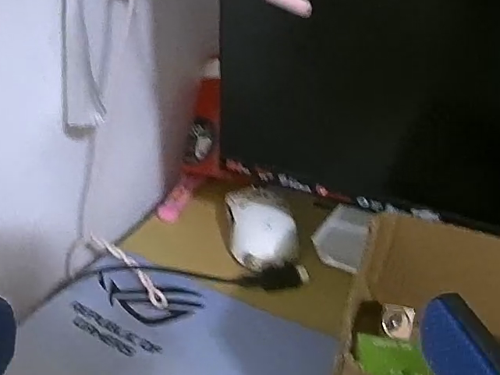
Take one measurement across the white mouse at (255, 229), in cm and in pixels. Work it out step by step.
True size: about 5.8 cm
Edges: (231, 231), (295, 226)
Apparent size = sqrt((295 - 231)^2 + (231 - 226)^2) = 64 px
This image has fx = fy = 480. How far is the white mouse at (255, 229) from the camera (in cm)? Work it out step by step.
Depth = focal length * true size / apparent size = 480 * 5.8 / 64 = 43.5 cm
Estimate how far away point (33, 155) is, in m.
0.37
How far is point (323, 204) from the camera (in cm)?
48.2
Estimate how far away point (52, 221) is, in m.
0.40
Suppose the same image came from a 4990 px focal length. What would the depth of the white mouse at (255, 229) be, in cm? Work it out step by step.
Depth = focal length * true size / apparent size = 4990 * 5.8 / 64 = 452.2 cm
